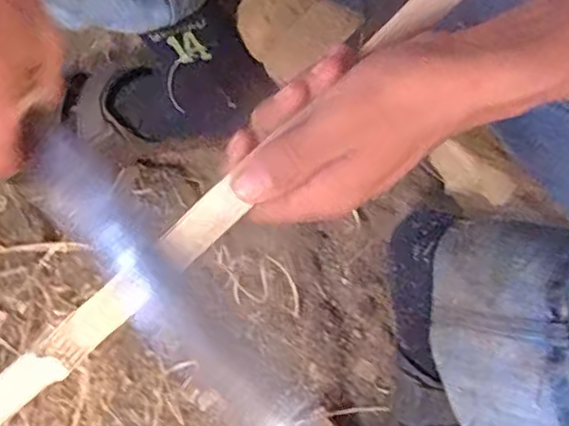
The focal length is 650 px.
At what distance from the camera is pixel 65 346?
0.272 m

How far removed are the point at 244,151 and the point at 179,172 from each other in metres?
0.363

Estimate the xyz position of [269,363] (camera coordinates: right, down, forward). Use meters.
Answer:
(-0.014, 0.132, 0.582)

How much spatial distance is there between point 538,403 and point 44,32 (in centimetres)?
33.9

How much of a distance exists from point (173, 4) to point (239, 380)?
0.322m

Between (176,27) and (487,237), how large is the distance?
289 millimetres

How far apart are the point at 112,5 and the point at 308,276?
0.975ft

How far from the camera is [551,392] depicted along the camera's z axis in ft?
1.260

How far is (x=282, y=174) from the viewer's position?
27.7 centimetres

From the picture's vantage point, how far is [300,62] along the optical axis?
57.1 centimetres

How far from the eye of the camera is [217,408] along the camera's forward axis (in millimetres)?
565

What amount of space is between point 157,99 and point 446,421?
14.30 inches

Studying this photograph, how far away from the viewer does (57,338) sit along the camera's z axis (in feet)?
0.890

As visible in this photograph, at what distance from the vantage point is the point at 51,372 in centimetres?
27.4

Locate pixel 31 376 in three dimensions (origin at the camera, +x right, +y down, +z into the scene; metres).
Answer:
(-0.107, 0.069, 0.272)

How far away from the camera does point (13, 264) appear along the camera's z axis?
1.966 feet

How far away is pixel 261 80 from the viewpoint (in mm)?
627

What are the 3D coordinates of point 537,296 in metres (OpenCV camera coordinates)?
(0.149, 0.049, 0.398)
